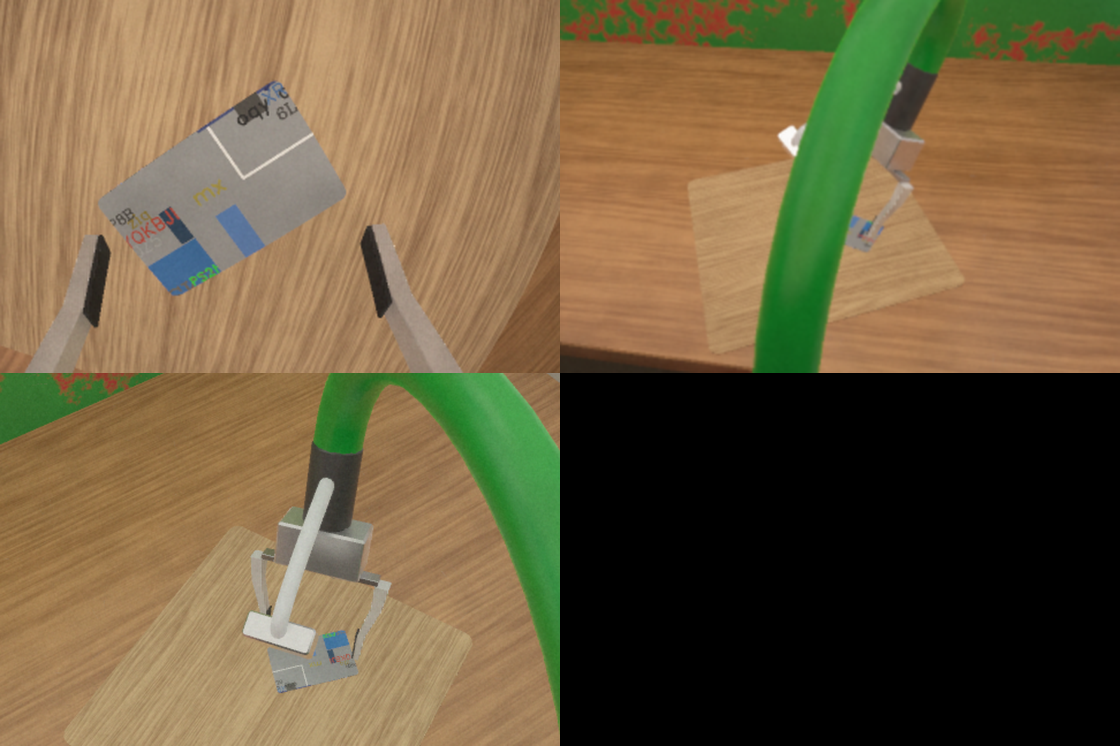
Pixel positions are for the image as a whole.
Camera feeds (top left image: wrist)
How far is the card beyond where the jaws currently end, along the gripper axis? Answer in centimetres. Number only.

2.3

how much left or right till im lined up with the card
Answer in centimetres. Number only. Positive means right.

-0.3

